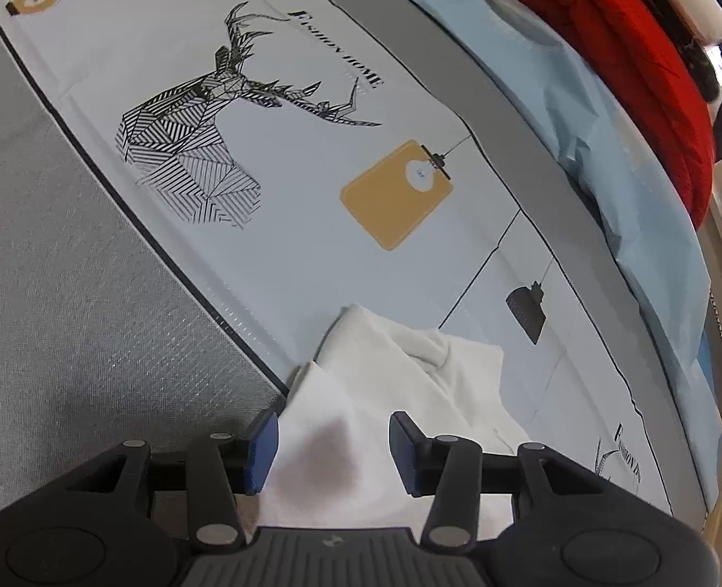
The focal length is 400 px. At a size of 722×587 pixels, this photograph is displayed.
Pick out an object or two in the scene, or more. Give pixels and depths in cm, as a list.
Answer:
- printed bedsheet (292,222): 26.9 cm

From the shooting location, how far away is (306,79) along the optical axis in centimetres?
31.1

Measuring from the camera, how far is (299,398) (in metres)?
0.229

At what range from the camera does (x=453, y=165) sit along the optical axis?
0.371 metres

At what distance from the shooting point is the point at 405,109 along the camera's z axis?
0.359m

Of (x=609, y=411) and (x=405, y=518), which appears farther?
(x=609, y=411)

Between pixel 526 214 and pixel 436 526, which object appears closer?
pixel 436 526

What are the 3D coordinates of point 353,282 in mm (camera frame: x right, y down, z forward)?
(-5, -8, 280)

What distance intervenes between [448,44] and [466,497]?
0.548 meters

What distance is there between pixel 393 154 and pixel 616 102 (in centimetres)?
41.6

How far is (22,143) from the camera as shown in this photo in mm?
184

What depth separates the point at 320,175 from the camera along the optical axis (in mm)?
290

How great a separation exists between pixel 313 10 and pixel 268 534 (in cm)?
45.5

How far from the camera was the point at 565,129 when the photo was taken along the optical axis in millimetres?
479

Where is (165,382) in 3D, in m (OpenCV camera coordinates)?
(-0.113, 0.050, 0.203)

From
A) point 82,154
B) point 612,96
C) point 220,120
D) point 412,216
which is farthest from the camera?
point 612,96

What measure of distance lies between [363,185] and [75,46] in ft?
0.925

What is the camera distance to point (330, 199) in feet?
0.948
